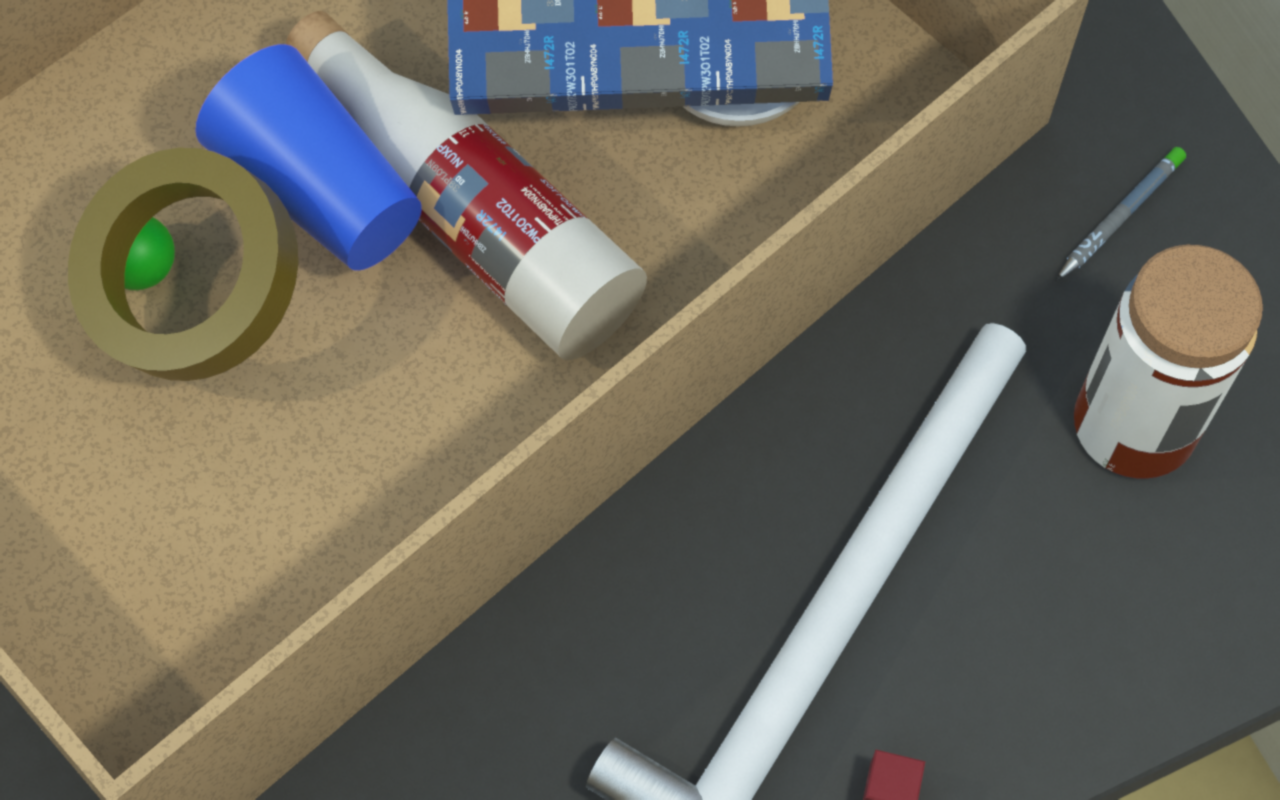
Q: what depth is point 1141,604 at
Round it.
A: 1.05 m
Q: how far between the jar at 1167,360 and the pen at 1123,211
Round it.
A: 0.19 m
Q: Need depth of the pen at 1123,211 from the camera. Round it.
A: 1.14 m
Q: Measure how far point 820,108 and the bottle at 482,198 are from each other. Round it.
A: 0.21 m
Q: is the bottle at 482,198 further away than 0.6 m from cam
A: Yes
